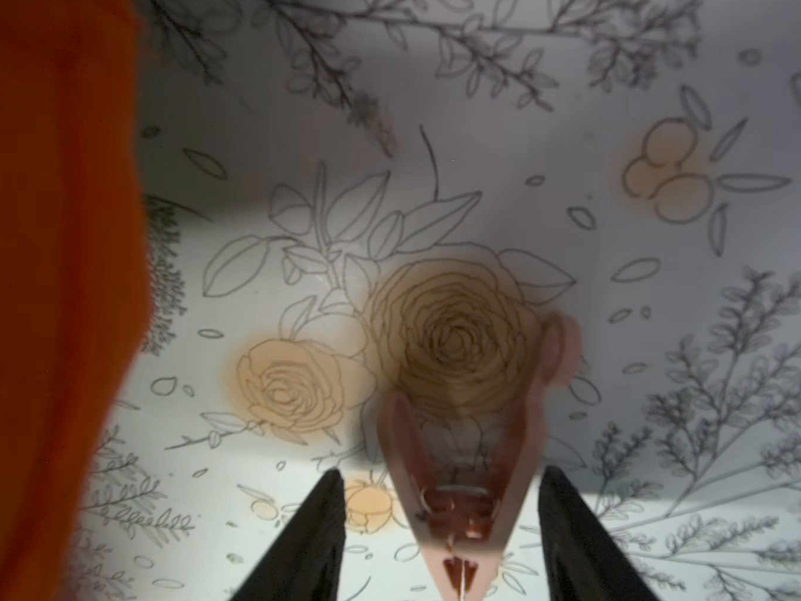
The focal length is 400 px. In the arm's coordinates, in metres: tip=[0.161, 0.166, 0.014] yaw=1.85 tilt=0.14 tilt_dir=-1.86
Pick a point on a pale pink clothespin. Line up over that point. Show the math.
Pale pink clothespin: at (461, 518)
Spot straight below the gripper: (443, 471)
Gap right in the picture ~ 0.005 m
Gap up in the picture ~ -0.011 m
Picture right, in the arm's axes = (cos(yaw), sin(yaw)) = (cos(1.85), sin(1.85)) = (-0.276, 0.961)
Picture up, in the arm's axes = (-sin(yaw), cos(yaw)) = (-0.961, -0.276)
Move = gap right * picture right + gap up * picture up = 0.005 * (-0.276, 0.961) + (-0.011) * (-0.961, -0.276) = (0.009, 0.008) m
New position = tip + move = (0.161, 0.166) + (0.009, 0.008) = (0.170, 0.174) m
Length of the move = sqrt(0.009**2 + 0.008**2) = 0.012 m
Lined up before moving (within 0.02 m)? 0.012 < 0.02, so yes
